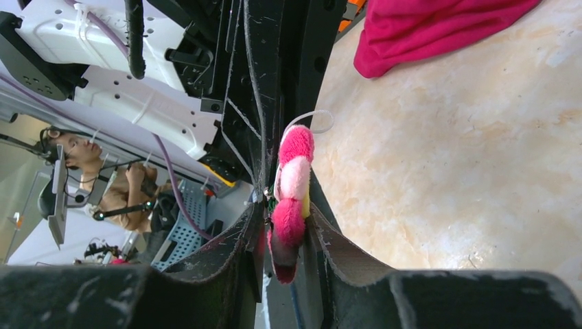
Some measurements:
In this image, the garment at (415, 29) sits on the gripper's right.
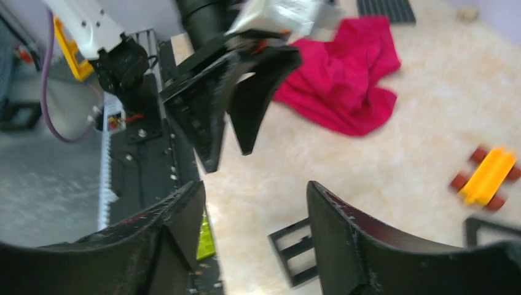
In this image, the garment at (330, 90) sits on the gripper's right.
